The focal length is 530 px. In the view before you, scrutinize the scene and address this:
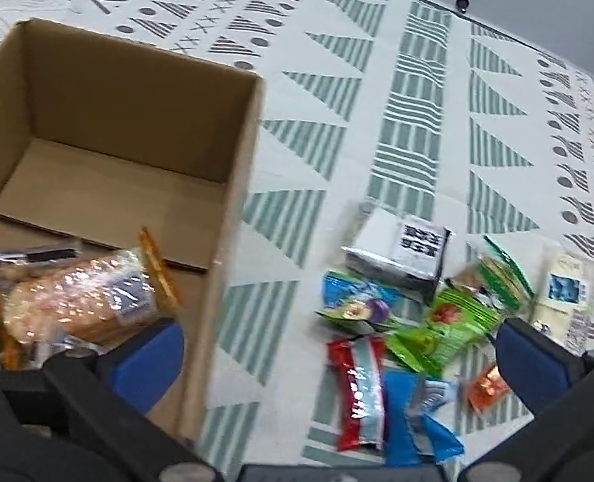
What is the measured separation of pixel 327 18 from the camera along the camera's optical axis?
0.536m

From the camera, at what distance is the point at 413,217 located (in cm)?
35.0

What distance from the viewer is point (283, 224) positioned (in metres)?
0.351

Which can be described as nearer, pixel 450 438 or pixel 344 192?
pixel 450 438

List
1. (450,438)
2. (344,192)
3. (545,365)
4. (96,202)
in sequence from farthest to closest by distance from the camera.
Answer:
1. (344,192)
2. (96,202)
3. (450,438)
4. (545,365)

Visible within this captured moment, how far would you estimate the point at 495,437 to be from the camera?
0.291 meters

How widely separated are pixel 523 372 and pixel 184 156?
260mm

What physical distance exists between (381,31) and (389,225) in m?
0.297

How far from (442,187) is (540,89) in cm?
25.9

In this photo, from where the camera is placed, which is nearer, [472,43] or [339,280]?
[339,280]

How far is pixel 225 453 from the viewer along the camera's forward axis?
0.831 feet

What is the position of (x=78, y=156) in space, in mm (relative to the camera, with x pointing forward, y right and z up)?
(324, -146, 54)

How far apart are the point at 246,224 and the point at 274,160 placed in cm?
6.5

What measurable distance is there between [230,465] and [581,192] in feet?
1.357

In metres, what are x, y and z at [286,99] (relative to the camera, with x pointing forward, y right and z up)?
(0.430, -0.010, 0.118)

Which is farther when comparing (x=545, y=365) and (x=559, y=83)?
(x=559, y=83)

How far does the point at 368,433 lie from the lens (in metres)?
0.268

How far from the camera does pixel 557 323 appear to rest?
1.068 ft

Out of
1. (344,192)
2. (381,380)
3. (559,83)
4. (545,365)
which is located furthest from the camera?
(559,83)

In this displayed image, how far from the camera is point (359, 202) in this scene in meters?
0.381

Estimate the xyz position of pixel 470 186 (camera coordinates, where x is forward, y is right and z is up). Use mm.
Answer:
(423, 146, 45)

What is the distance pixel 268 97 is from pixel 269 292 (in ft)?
0.616

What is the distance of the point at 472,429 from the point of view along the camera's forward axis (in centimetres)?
29.0
